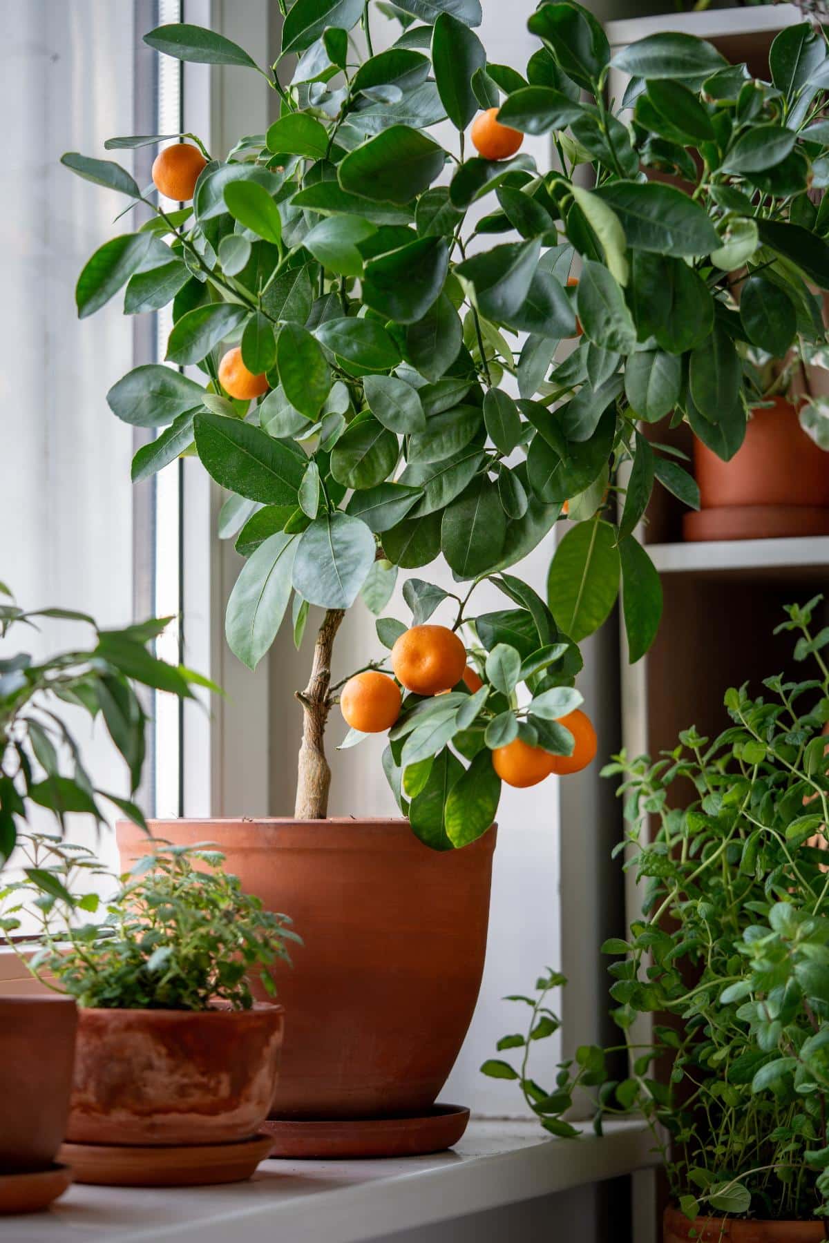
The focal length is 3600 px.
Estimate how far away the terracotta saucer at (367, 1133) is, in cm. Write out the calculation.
Opposite edges: (271, 1145), (468, 1124)
Physical span ≈ 11.7 cm
Span in the image = √((468 − 271)² + (1145 − 1124)²) = 198 px
Distance = focal length × physical span ÷ span in the image = 3600 × 11.7 ÷ 198 = 212.7 cm
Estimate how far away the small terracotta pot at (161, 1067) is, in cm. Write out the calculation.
Opposite edges: (73, 1079), (276, 1073)
Physical span ≈ 11.1 cm
Span in the image = √((276 − 73)² + (1079 − 1073)²) = 203 px
Distance = focal length × physical span ÷ span in the image = 3600 × 11.1 ÷ 203 = 196.8 cm
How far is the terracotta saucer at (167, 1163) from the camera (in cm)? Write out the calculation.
Opposite edges: (64, 1164), (270, 1151)
Physical span ≈ 11.3 cm
Span in the image = √((270 − 64)² + (1164 − 1151)²) = 206 px
Distance = focal length × physical span ÷ span in the image = 3600 × 11.3 ÷ 206 = 197.5 cm
